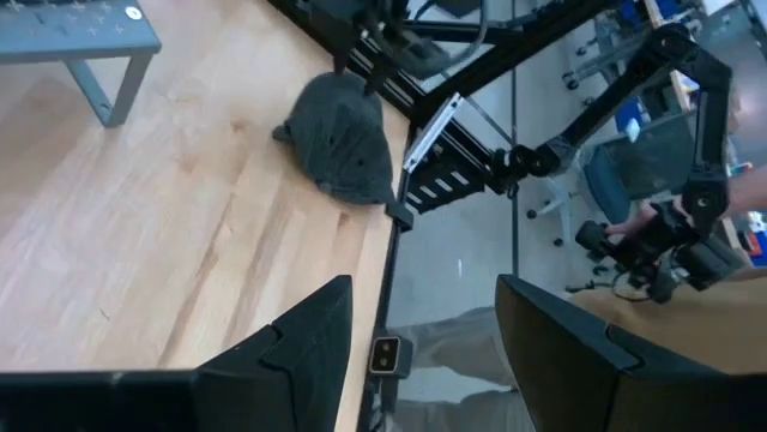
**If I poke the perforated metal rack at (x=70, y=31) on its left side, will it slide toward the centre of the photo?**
Yes.

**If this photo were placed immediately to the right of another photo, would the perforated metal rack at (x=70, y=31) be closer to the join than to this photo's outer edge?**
Yes.

